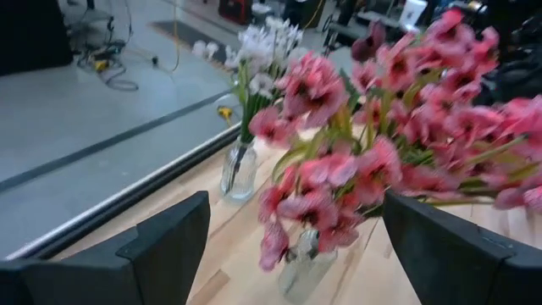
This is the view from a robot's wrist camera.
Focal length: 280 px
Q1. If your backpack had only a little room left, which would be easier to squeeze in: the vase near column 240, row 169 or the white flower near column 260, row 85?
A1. The white flower.

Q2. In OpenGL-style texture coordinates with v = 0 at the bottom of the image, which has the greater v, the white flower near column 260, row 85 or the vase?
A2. The white flower.

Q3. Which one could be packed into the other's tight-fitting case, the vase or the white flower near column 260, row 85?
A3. The white flower.

